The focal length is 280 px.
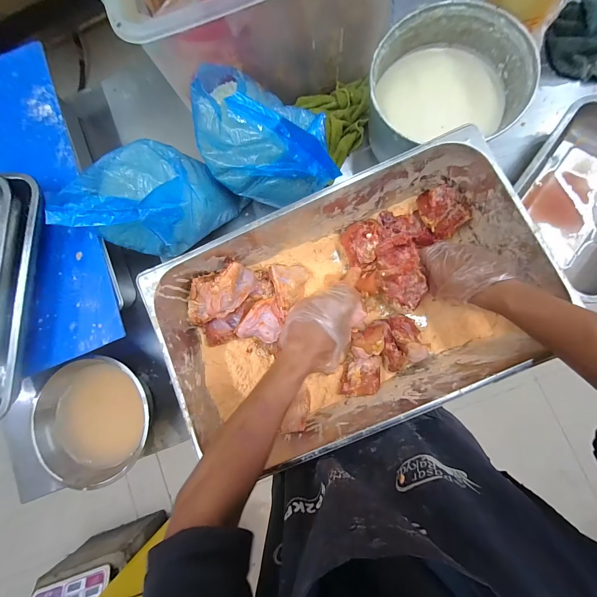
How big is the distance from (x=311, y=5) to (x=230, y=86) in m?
0.16

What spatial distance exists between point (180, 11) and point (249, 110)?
0.15 m

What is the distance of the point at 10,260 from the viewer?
449 millimetres

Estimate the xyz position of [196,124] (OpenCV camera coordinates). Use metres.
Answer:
(-0.149, -0.255, 0.405)

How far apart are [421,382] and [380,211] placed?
30.0cm

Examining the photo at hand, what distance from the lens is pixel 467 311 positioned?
18.94 inches

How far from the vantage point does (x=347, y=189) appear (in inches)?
15.68

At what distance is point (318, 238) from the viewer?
51.1 cm

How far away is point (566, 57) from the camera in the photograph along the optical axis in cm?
48.1

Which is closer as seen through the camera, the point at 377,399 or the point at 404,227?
the point at 377,399

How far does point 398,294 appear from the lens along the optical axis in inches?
18.13

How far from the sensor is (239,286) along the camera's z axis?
45.8 cm

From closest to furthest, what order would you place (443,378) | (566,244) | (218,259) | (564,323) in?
(564,323), (443,378), (218,259), (566,244)

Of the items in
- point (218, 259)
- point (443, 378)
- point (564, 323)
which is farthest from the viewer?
point (218, 259)

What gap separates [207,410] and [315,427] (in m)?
0.16

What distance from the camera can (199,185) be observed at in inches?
17.71

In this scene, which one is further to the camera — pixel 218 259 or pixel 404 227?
pixel 404 227

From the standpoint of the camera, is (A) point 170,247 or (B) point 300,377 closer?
(B) point 300,377

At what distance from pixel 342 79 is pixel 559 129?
37.9 centimetres

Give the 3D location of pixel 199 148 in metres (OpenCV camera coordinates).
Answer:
(-0.151, -0.230, 0.423)

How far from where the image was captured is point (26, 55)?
525 mm

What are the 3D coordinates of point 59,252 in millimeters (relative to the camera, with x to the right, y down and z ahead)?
(-401, -77, 464)

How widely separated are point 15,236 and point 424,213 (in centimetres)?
68.5
